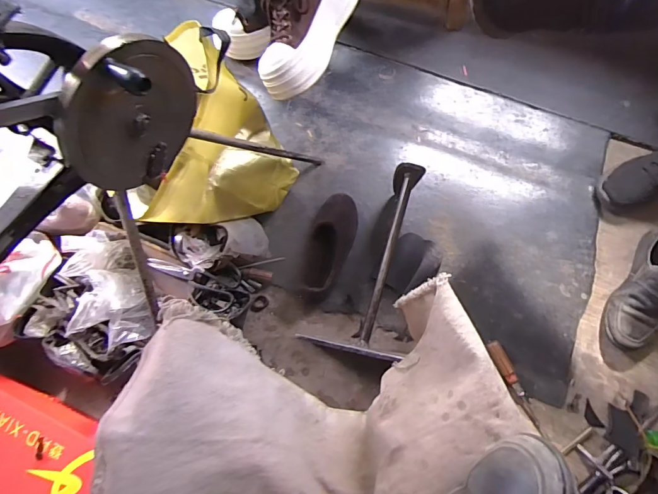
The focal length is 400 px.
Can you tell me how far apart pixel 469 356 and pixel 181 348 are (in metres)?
0.27

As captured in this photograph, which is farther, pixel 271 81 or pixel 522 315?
pixel 522 315

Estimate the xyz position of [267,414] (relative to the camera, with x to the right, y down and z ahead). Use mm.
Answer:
(-59, 160, 382)

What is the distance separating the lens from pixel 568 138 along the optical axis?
2.886ft

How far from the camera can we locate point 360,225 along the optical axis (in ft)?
2.64

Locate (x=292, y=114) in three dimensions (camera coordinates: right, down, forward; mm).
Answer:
(-81, -291, 879)

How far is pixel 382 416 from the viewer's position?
0.42 meters

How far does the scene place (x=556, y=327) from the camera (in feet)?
2.45

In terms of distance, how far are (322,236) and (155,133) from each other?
388 mm

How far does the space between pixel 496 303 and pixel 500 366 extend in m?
0.12

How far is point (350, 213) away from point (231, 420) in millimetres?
510

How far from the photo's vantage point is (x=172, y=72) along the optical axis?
427 mm

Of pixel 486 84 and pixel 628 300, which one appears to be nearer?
pixel 628 300

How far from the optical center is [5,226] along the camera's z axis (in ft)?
1.33

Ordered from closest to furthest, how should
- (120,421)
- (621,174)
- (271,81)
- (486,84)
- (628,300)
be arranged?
(120,421)
(271,81)
(628,300)
(621,174)
(486,84)

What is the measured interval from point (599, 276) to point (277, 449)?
2.401 ft

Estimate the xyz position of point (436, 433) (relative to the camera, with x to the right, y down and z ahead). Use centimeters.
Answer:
(9.5, 16.5, 35.6)

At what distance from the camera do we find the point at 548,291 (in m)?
0.77

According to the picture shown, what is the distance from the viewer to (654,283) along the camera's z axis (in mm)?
709

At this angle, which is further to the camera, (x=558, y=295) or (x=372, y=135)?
(x=372, y=135)

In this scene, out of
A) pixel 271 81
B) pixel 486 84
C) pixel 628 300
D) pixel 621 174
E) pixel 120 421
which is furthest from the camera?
pixel 486 84

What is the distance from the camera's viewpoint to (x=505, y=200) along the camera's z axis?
83.3 cm

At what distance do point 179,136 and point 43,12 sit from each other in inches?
30.01
